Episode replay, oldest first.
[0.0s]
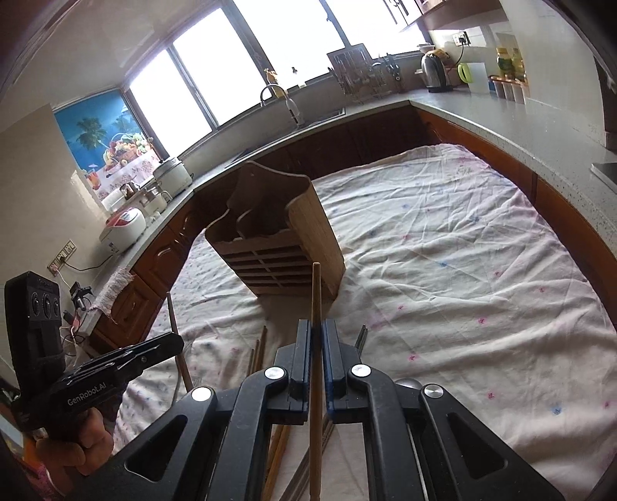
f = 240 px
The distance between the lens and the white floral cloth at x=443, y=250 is 0.28 metres.
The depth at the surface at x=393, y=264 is 0.30 metres.
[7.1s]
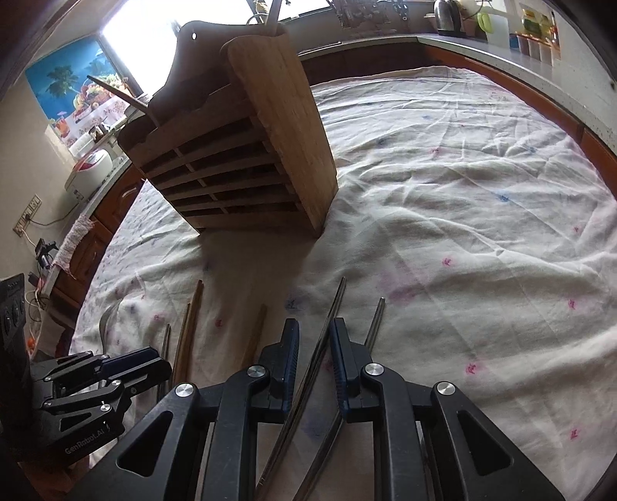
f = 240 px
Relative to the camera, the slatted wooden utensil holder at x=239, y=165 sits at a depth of 0.13 metres.
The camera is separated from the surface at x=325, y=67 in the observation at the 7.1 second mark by 0.80 metres.
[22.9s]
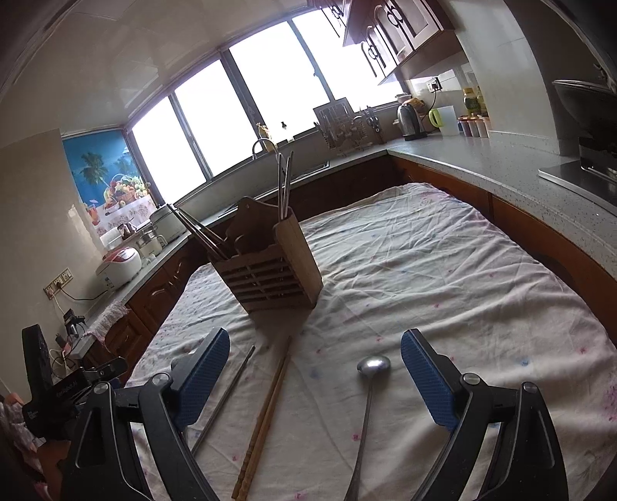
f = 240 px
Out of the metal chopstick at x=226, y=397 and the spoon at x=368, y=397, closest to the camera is the spoon.
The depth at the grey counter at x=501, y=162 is 0.41 metres.
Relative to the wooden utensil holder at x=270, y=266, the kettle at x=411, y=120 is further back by 0.76 metres.
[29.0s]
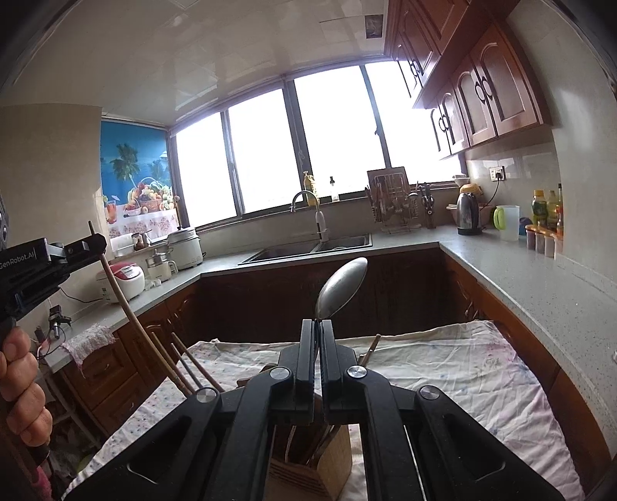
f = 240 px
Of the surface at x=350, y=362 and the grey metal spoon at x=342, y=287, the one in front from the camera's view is the surface at x=350, y=362.
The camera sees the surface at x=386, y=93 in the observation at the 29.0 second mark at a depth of 1.53 metres.
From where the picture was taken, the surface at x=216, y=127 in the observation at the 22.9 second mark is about 1.82 metres away.
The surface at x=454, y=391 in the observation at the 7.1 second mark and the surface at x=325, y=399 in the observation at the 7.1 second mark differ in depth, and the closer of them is the surface at x=454, y=391 in the observation at the 7.1 second mark.
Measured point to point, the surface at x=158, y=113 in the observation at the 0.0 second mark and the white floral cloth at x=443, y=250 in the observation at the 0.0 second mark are 2.65 metres apart.
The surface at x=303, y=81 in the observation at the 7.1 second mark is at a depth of 0.12 metres.
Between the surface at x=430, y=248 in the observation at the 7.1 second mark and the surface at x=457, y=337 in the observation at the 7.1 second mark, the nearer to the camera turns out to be the surface at x=457, y=337 in the observation at the 7.1 second mark.
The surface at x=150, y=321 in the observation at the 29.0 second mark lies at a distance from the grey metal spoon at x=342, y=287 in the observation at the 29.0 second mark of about 1.24 metres.
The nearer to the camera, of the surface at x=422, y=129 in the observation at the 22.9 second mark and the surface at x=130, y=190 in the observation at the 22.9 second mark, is the surface at x=422, y=129 in the observation at the 22.9 second mark.
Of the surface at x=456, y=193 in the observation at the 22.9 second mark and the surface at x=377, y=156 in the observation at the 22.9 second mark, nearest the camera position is the surface at x=456, y=193 in the observation at the 22.9 second mark.
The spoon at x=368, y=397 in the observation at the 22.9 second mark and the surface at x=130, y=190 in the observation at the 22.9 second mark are 2.57 metres apart.
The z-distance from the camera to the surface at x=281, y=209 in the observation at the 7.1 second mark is 0.16 metres.
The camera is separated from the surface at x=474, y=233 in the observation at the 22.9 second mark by 0.33 metres.
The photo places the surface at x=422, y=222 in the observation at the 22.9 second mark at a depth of 0.44 metres.
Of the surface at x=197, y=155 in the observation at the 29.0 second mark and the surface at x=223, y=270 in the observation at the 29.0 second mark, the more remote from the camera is the surface at x=197, y=155 in the observation at the 29.0 second mark.
